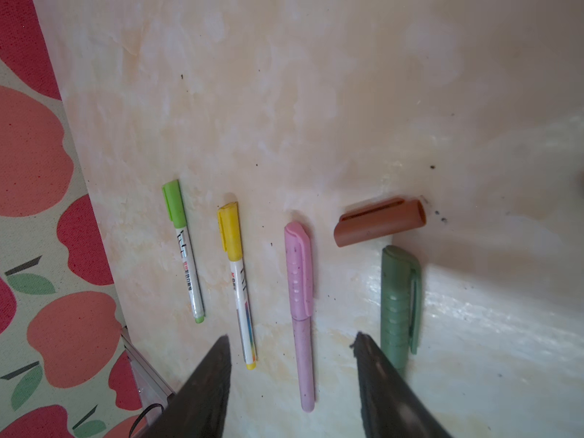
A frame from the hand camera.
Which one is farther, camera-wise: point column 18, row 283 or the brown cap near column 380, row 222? point column 18, row 283
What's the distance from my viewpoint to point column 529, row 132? about 7.9 cm
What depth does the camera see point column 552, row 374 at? about 9.5 cm
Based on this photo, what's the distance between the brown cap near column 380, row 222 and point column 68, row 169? about 55.6 cm
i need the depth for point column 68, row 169 about 43.8 cm
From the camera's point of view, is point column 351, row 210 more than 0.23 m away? no
